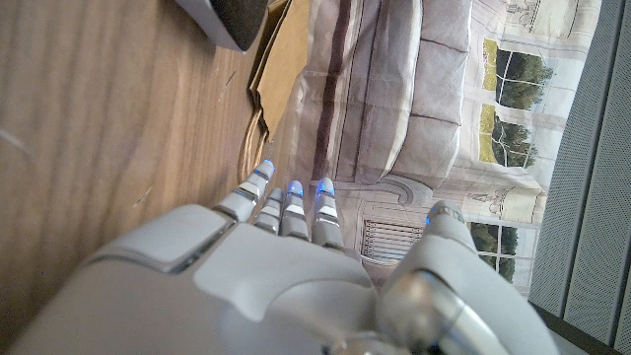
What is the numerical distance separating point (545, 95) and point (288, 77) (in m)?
0.799

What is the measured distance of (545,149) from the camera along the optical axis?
0.666m

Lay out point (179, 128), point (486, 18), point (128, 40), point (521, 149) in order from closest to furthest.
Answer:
1. point (128, 40)
2. point (179, 128)
3. point (486, 18)
4. point (521, 149)

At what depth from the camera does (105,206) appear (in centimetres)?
8.7

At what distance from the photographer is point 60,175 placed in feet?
0.228

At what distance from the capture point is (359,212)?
0.661 meters

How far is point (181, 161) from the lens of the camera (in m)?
0.133

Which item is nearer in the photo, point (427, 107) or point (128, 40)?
point (128, 40)

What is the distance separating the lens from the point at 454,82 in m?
0.591

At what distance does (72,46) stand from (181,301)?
0.259 feet

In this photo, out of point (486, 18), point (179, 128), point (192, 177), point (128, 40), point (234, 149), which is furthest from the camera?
point (486, 18)

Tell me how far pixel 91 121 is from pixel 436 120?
0.642 metres

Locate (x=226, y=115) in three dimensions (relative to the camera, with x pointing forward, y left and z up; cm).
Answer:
(18.4, 7.8, 5.4)

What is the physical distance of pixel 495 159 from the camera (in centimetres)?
60.5

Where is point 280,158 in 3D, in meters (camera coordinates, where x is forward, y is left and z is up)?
(0.477, 0.084, 0.054)

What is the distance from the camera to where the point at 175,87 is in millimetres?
116

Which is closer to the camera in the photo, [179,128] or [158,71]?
[158,71]

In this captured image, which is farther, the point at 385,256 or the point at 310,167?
the point at 385,256

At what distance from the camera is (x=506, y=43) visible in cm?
65.6

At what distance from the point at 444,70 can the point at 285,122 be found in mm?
448

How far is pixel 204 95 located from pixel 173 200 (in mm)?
66

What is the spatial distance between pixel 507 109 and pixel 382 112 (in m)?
0.425

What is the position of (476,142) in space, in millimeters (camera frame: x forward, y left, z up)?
(592, -422, 106)
